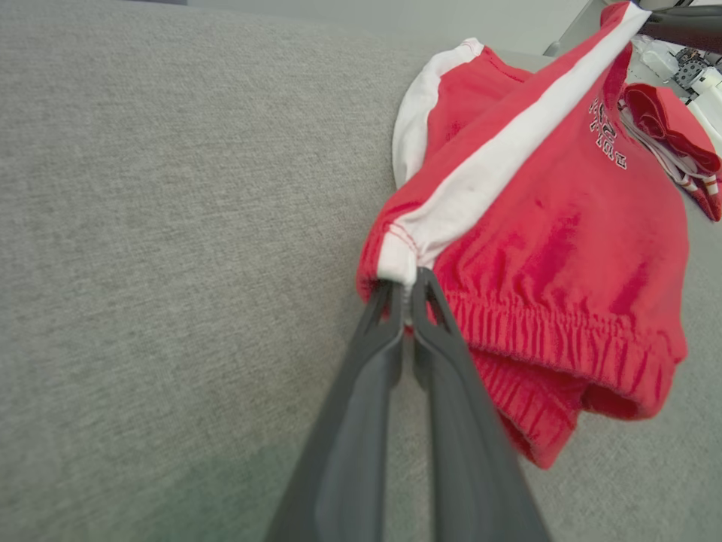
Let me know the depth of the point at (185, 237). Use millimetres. Depth: 128 mm.
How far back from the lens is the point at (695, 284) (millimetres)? Maybe 239 mm.
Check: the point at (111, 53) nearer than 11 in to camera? Yes
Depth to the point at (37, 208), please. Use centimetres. Maybe 12 cm.
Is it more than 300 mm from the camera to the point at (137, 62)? No
